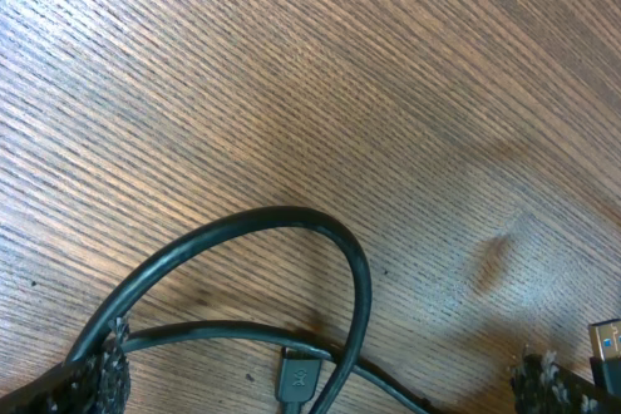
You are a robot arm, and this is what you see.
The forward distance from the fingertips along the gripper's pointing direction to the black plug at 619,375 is 2.5 inches.
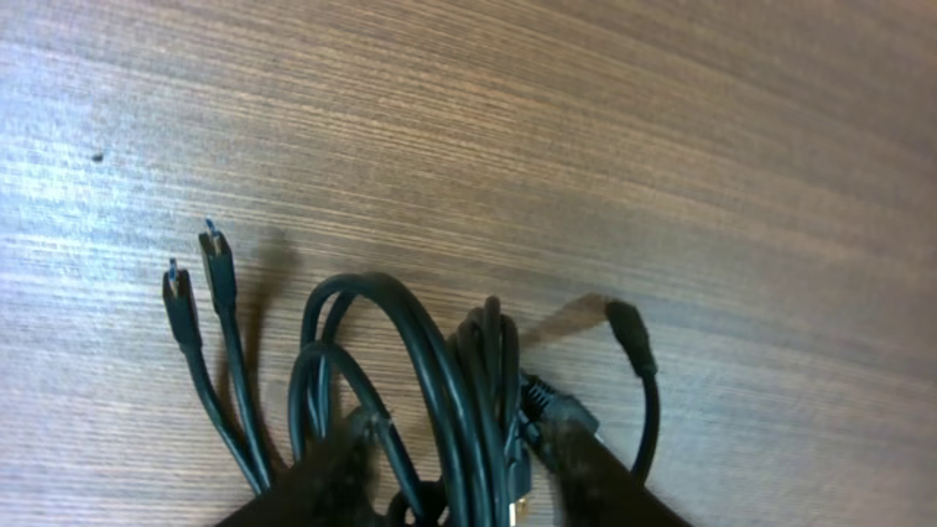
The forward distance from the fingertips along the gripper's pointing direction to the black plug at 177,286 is 3.1 inches.
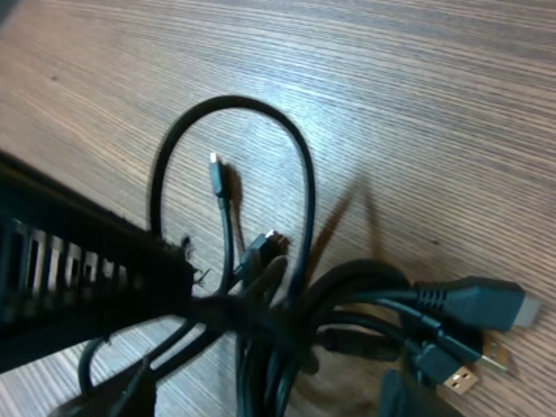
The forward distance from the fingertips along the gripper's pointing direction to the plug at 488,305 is 2.9 inches.
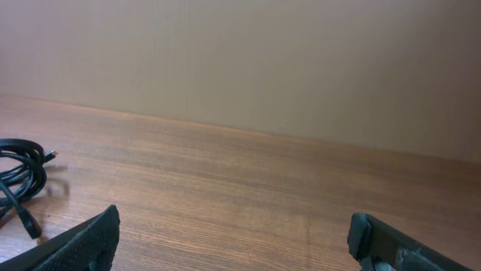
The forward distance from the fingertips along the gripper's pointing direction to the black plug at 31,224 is 5.5 inches.
